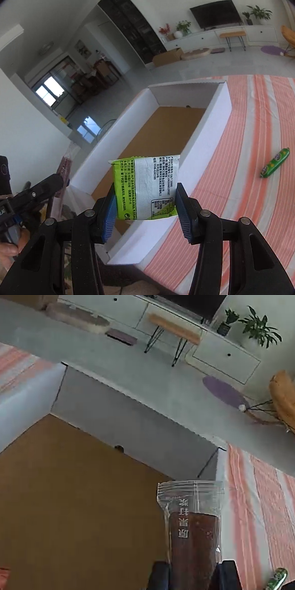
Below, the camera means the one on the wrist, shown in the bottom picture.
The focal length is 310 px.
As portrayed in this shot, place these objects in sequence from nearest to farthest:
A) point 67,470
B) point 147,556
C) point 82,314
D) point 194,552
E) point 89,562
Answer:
point 194,552 → point 89,562 → point 147,556 → point 67,470 → point 82,314

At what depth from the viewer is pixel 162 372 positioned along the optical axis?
2.43 meters

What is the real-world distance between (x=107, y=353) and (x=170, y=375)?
0.54 meters

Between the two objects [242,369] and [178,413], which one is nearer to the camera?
[178,413]

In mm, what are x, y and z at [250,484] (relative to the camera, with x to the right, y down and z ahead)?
(223, 89, 646)

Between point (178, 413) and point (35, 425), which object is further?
point (178, 413)

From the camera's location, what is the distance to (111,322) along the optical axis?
2.74m

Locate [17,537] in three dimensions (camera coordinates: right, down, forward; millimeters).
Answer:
(-154, 103, 325)

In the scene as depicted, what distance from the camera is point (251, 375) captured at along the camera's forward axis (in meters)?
2.85

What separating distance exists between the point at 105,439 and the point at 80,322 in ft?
7.38

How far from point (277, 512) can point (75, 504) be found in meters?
0.43

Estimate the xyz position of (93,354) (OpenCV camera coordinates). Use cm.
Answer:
(-40.3, -64.3, 218.3)

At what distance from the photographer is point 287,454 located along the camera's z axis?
226.9 cm

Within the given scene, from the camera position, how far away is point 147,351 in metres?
2.68

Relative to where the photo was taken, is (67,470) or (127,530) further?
(67,470)

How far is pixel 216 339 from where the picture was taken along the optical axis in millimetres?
2702

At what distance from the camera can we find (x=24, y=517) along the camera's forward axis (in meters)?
0.35

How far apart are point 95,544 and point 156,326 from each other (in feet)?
8.56

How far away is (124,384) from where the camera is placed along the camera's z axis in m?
2.01

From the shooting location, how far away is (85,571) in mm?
330

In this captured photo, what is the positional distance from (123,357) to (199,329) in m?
0.80

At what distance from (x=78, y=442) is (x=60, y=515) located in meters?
0.15

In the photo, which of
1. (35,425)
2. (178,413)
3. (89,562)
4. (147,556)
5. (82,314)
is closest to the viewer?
(89,562)
